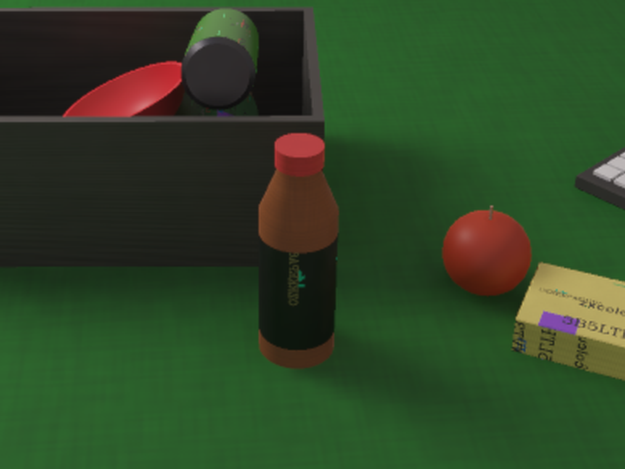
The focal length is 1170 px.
Q1. Work out how much farther the point at (301, 42) lies from the camera than the point at (24, 320) does.
A) 32.7 centimeters B) 122.5 centimeters C) 63.3 centimeters D) 16.9 centimeters
A1. D

Q2. What's the distance from my viewpoint to the box at (592, 323)?
A) 76.6 centimeters B) 108.1 centimeters
A2. A

Q3. what is distance of the point at (21, 288) to the camera
A) 271.7 centimeters B) 82.8 centimeters C) 45.7 centimeters D) 150.0 centimeters
A3. B

